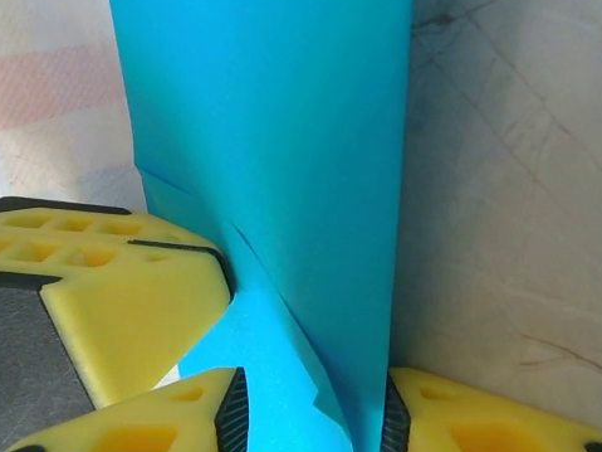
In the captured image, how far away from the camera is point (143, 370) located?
4.30 inches

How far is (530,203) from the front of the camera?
2.41 inches

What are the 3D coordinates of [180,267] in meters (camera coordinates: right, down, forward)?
(-0.027, 0.009, 0.113)

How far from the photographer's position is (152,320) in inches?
4.31

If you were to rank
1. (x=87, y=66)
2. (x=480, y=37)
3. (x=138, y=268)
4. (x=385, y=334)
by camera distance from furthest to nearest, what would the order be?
(x=87, y=66) > (x=138, y=268) > (x=385, y=334) > (x=480, y=37)

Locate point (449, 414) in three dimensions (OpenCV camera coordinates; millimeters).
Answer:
(21, 27, 72)

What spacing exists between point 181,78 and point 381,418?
0.079 meters

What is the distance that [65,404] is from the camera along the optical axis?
0.105 meters

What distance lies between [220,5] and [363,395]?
77 millimetres

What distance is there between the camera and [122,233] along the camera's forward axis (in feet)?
0.432

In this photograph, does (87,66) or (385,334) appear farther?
(87,66)

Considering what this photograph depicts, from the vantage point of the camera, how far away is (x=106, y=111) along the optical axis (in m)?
0.144

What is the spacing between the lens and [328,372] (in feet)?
0.343

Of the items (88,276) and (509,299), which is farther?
(88,276)

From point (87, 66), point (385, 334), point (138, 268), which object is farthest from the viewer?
point (87, 66)

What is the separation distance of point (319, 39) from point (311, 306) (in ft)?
0.170

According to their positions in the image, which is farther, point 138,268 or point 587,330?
point 138,268

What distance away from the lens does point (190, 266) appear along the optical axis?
115 mm

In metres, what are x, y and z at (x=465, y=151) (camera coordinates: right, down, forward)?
(0.022, -0.010, 0.065)

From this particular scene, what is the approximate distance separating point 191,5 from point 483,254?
69mm

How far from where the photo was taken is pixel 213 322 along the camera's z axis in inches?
4.74
